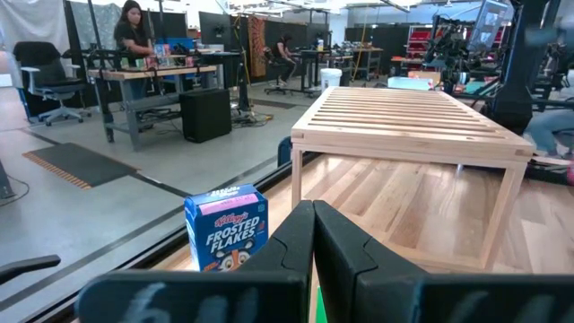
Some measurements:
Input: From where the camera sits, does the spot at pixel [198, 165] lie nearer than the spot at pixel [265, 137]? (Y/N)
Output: Y
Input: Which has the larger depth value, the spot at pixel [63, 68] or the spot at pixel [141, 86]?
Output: the spot at pixel [63, 68]
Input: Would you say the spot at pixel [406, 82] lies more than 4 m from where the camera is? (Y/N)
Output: N
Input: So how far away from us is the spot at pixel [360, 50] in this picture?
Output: about 5.34 m
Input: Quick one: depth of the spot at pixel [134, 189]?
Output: about 2.41 m
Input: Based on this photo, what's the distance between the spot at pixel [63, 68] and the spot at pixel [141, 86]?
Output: about 1.69 m
